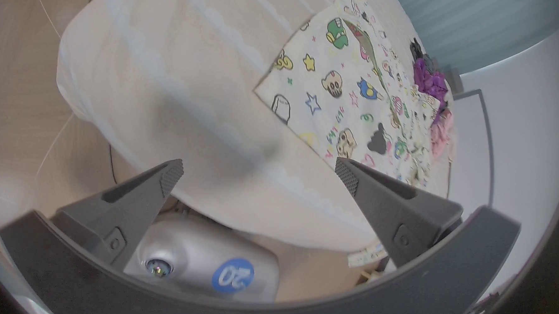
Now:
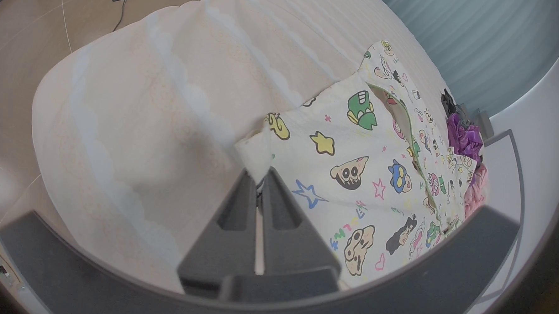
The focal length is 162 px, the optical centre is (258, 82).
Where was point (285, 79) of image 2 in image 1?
[273, 7]
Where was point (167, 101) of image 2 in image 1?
[195, 19]
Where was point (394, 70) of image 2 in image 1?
[363, 12]
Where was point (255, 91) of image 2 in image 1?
[254, 13]
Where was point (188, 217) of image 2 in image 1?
[222, 92]
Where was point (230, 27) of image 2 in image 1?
out of view
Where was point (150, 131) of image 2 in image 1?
[187, 39]
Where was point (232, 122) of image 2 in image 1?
[241, 32]
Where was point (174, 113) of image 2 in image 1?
[202, 26]
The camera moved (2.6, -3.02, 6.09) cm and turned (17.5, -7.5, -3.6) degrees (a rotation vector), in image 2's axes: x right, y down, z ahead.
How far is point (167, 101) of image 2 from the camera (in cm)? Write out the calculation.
In image 1: (195, 19)
Lens distortion: too large to triangulate
Depth by eye ~ 10.6 cm
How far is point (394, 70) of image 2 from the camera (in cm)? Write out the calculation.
In image 1: (363, 12)
Lens distortion: too large to triangulate
Depth by eye ~ 29.8 cm
